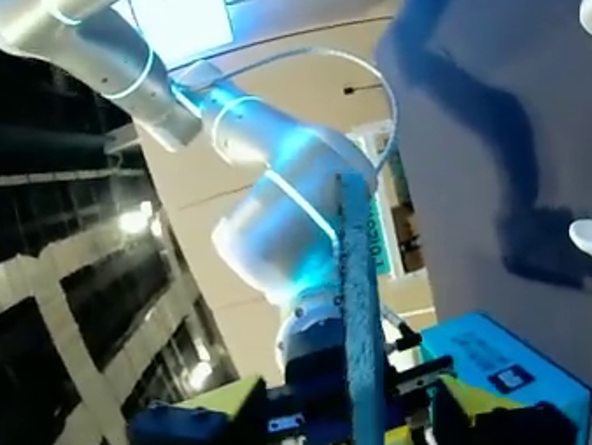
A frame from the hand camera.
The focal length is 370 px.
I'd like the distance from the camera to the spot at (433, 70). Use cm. 59.2
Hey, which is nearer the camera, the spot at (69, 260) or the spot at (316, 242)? spot at (316, 242)
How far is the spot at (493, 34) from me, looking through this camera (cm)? 37.8
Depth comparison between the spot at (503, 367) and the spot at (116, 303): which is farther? spot at (116, 303)
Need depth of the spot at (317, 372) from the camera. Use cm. 20.8
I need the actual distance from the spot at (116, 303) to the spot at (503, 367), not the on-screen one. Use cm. 605.8
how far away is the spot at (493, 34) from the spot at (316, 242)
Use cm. 34.5
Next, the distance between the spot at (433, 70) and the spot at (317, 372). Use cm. 57.6
